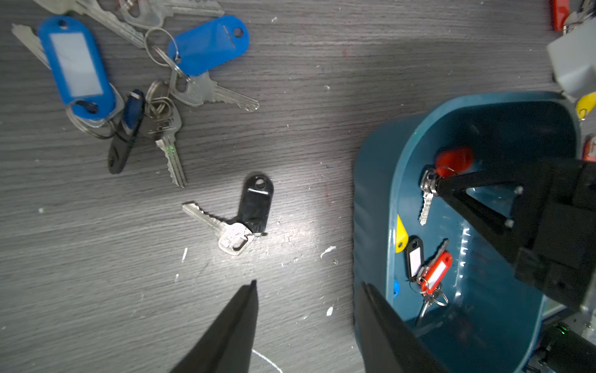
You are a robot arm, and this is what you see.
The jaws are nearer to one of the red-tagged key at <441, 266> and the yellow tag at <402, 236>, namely the yellow tag.
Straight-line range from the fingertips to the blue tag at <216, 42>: 5.6 inches.
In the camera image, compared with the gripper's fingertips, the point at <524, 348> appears lower.
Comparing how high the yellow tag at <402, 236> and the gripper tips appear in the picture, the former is higher.
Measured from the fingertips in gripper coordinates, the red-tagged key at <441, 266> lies 5.8 inches to the right, 3.4 inches down and 3.7 inches forward.
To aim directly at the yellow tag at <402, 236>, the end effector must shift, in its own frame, down.
